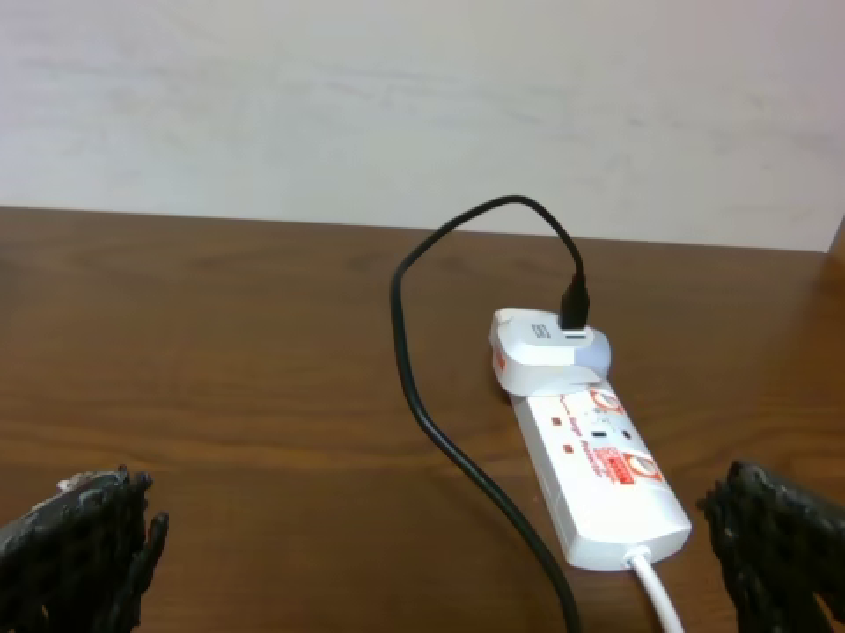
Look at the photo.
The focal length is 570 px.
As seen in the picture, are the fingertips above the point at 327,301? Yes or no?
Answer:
No.
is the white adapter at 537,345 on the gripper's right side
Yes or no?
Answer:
Yes.
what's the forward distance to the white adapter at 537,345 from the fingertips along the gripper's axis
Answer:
234 millimeters from the fingertips.
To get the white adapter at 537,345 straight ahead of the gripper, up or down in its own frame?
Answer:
Go down.
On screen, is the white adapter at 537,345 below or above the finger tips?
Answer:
The white adapter at 537,345 appears above the finger tips in the 2D image.
